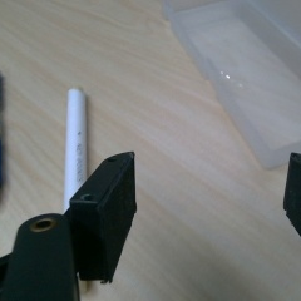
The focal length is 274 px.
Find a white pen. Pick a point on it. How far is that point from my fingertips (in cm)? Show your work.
Where the fingertips would meet: at (205, 166), depth ~ 11.2 cm
White pen: at (75, 142), depth ~ 17.7 cm
Forward = object depth - fingertip depth = 17.7 - 11.2 = 6.5 cm
Right of the fingertips ~ -7.9 cm
Down from the fingertips ~ -1.2 cm
Total distance = sqrt(forward**2 + right**2 + down**2) = sqrt(6.5**2 + (-7.9)**2 + (-1.2)**2) = 10.3 cm
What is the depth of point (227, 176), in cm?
16.5
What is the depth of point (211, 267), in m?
0.135
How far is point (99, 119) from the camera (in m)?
0.202
